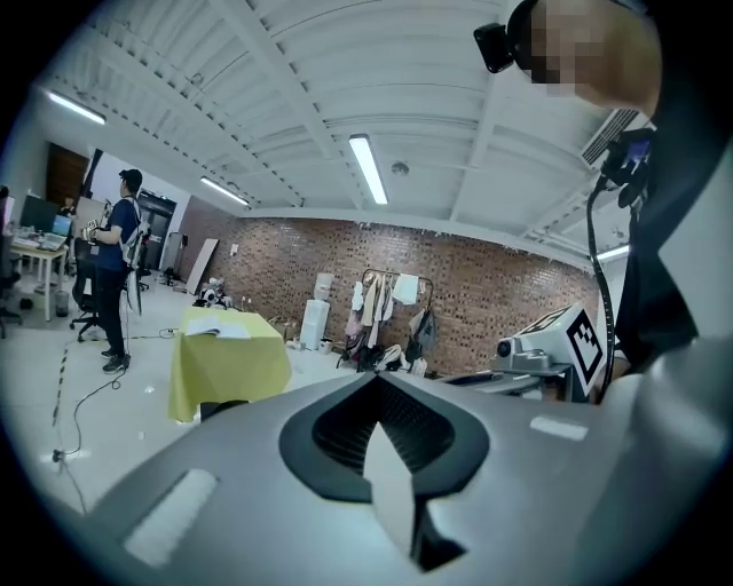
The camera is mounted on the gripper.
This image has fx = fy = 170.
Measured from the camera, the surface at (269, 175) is 102.8 in away.
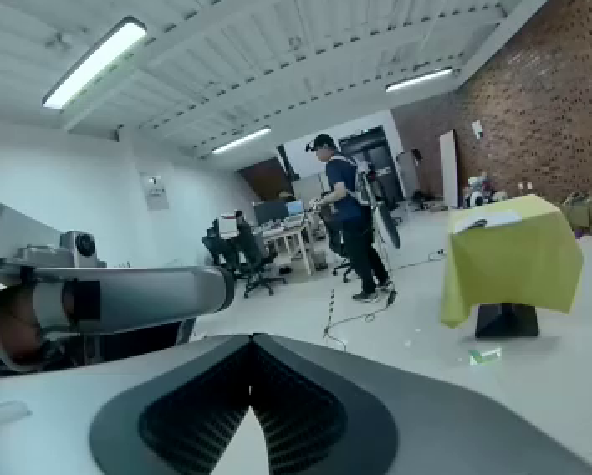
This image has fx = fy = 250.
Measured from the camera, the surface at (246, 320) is 111.3 in away.
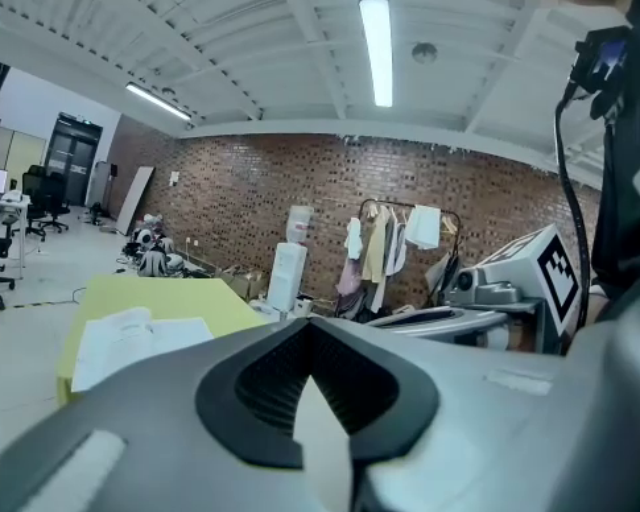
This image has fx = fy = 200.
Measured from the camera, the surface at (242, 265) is 116.5 in away.
